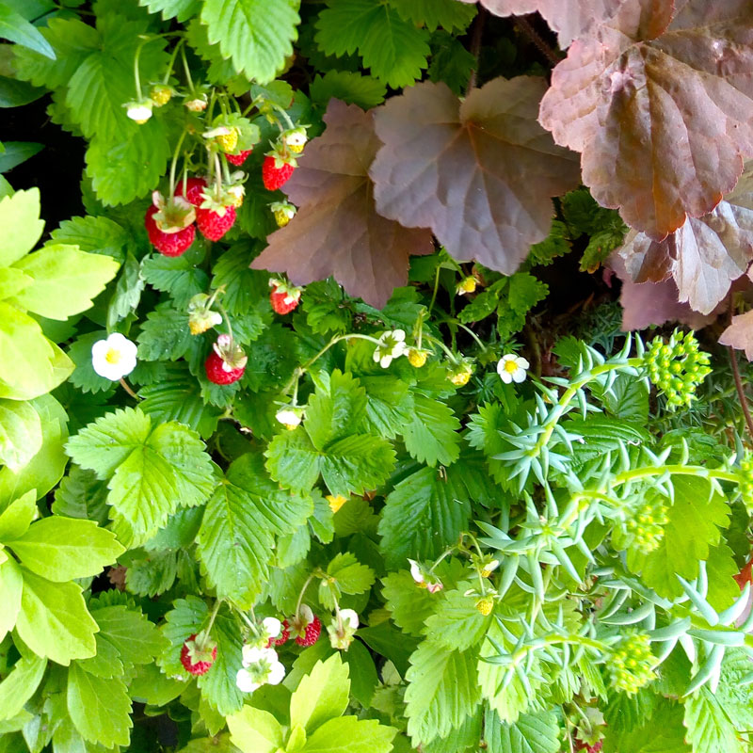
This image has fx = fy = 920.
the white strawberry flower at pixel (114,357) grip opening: 0.015 m
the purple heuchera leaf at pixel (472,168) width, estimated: 0.064 m
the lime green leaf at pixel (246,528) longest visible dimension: 0.051 m
